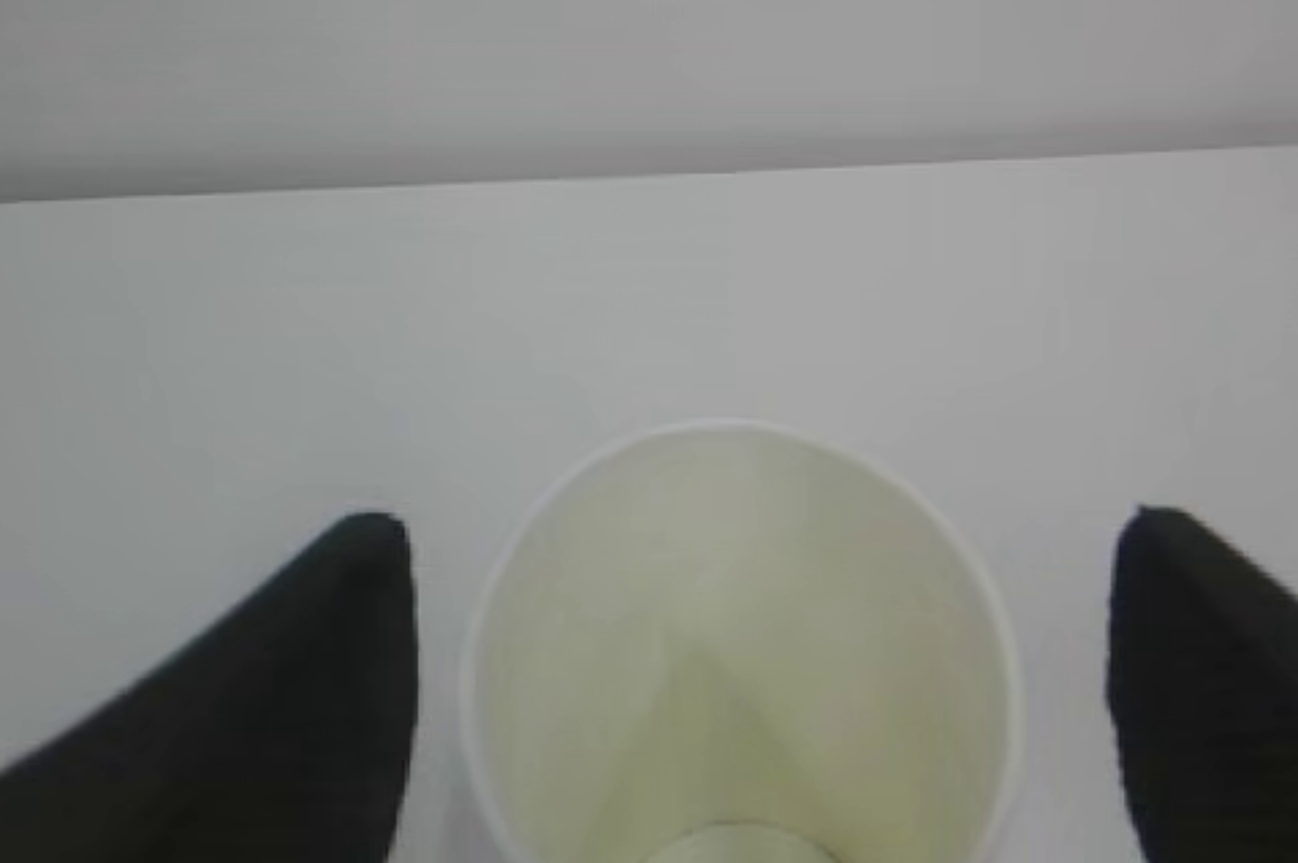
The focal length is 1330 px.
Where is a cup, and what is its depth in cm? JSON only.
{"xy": [737, 698], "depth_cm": 26.7}
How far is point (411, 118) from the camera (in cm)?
47.8
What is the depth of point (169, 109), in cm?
46.7
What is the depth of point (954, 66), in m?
0.481
